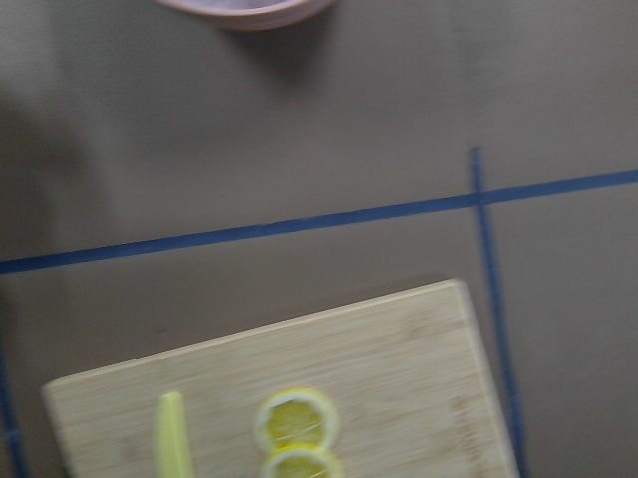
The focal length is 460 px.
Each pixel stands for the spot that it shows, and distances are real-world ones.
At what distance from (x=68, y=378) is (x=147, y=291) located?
9.1 centimetres

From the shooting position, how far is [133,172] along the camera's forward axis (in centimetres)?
36.2

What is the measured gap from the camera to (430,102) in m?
0.356

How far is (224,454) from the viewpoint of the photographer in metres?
0.357

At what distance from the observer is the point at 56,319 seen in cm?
36.6

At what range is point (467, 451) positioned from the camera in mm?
353

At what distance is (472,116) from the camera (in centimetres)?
35.6

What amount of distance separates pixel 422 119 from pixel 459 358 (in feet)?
0.602

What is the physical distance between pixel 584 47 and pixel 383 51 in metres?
0.154

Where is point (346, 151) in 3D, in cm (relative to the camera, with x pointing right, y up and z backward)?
(2.1, 7.0, -35.9)

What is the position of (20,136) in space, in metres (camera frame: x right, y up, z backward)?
(-0.234, 0.082, -0.361)

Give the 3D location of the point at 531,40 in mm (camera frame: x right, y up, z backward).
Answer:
(162, 154, -353)

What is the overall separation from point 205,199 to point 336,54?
15.1 cm

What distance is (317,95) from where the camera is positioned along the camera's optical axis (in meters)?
0.357

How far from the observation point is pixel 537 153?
14.05 inches

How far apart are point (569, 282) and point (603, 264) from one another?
0.097 feet

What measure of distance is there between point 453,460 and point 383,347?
10.3 centimetres

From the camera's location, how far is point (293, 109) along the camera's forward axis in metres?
0.358
